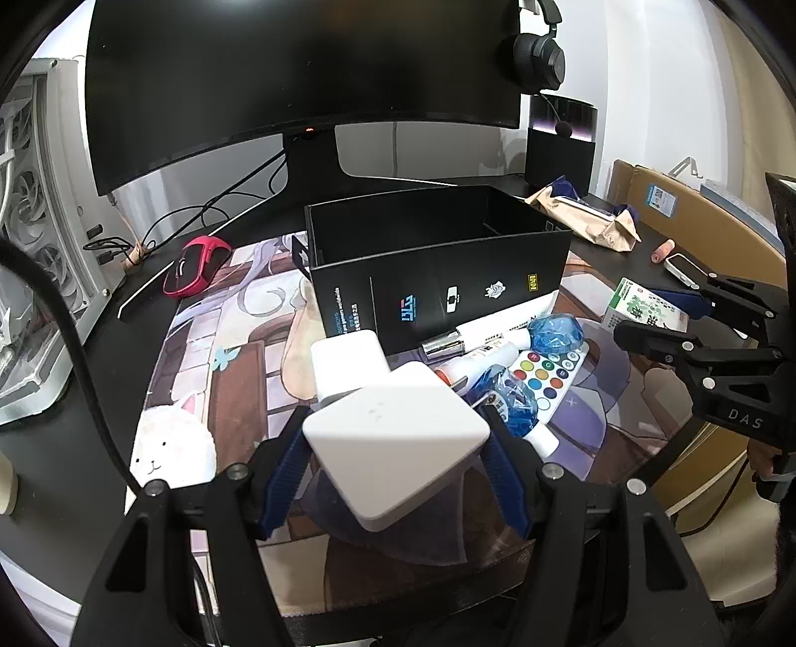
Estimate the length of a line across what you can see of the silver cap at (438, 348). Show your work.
Actual span ≈ 2.7 cm
Edges: (422, 353), (463, 341)
Apparent span = √((463 - 422)² + (353 - 341)²) = 43 px
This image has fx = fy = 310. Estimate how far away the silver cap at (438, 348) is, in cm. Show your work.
Depth = focal length × actual span / apparent span = 310 × 2.7 / 43 = 19.5 cm
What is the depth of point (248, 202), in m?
0.472
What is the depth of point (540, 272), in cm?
19.1
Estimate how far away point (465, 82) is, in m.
0.300
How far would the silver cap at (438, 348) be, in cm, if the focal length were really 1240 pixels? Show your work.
Depth = focal length × actual span / apparent span = 1240 × 2.7 / 43 = 77.9 cm
